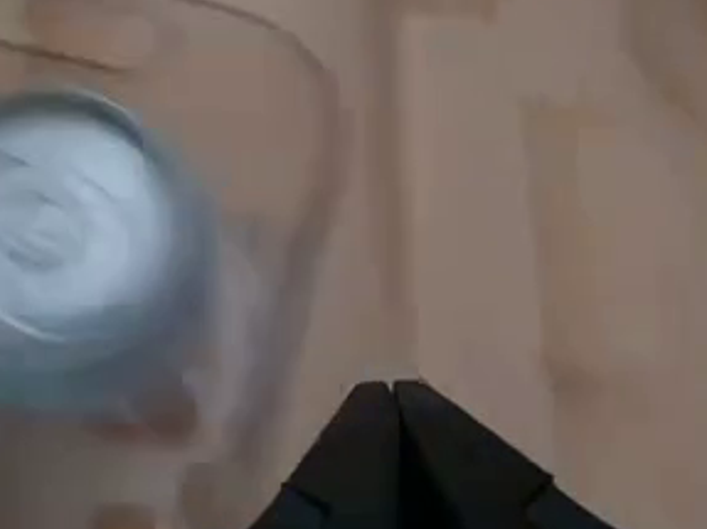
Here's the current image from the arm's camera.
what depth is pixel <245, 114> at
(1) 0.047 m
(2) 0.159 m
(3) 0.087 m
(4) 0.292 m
(4) 0.292 m
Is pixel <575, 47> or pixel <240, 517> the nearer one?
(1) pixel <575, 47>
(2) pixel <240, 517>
(2) pixel <240, 517>
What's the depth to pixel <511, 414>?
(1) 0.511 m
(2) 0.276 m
(2) 0.276 m
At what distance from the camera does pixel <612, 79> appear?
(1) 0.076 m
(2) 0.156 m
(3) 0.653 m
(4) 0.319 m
(4) 0.319 m
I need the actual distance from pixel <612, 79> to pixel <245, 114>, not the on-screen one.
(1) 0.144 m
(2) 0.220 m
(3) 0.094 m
(1) 0.144 m
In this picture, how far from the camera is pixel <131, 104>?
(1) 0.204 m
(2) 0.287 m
(2) 0.287 m
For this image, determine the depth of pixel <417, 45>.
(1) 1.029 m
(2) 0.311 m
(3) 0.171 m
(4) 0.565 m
(2) 0.311 m
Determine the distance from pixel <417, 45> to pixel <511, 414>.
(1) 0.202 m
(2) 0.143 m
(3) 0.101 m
(2) 0.143 m
